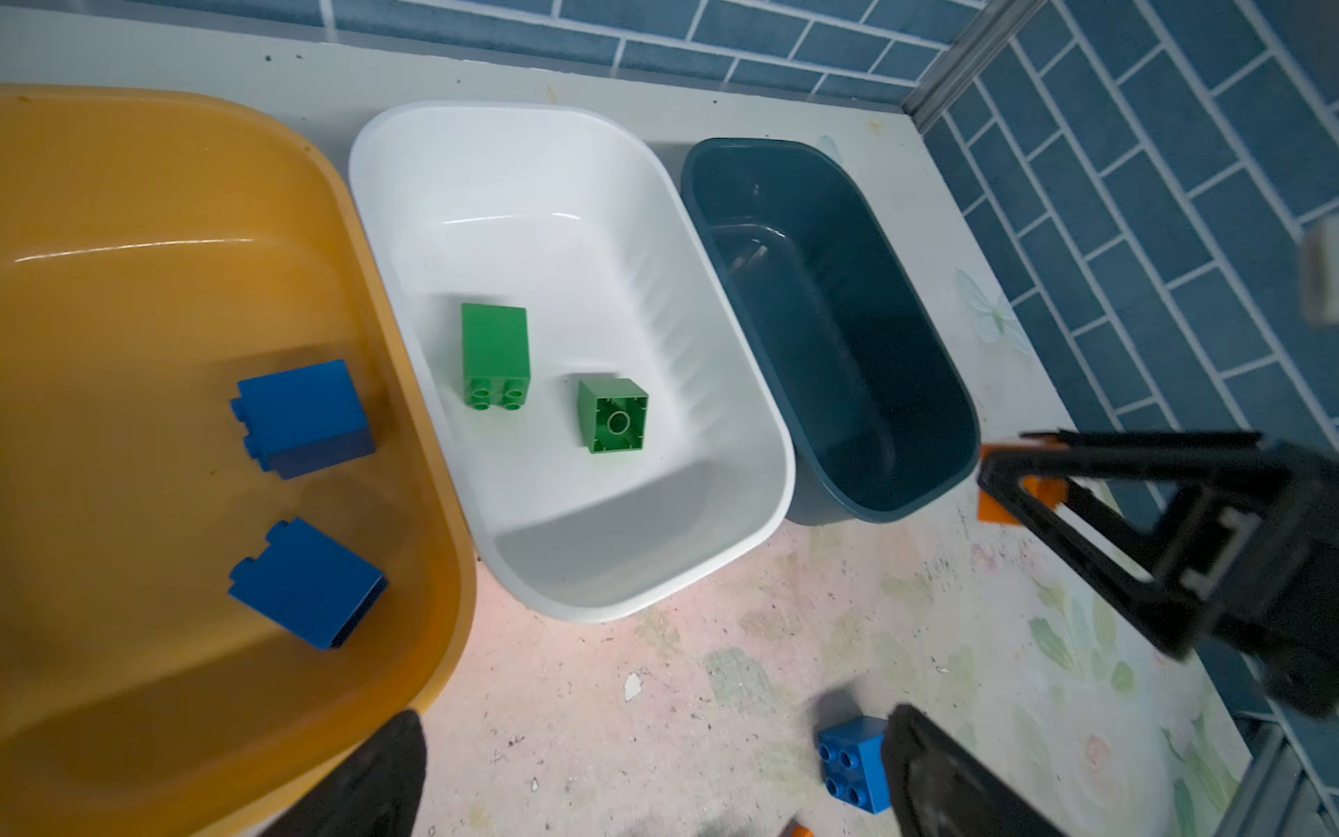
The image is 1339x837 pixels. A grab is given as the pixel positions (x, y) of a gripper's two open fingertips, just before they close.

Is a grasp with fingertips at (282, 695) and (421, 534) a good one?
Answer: No

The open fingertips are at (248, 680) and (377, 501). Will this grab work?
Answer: Yes

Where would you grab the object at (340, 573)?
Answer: [[269, 649], [366, 528]]

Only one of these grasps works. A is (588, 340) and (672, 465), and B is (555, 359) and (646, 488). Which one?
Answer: B

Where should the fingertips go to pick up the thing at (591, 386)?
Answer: [[563, 420], [651, 416]]

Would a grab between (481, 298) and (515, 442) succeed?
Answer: Yes

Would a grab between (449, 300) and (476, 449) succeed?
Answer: No

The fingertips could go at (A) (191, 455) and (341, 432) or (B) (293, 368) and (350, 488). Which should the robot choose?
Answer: B

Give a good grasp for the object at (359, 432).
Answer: [[277, 355], [339, 511]]

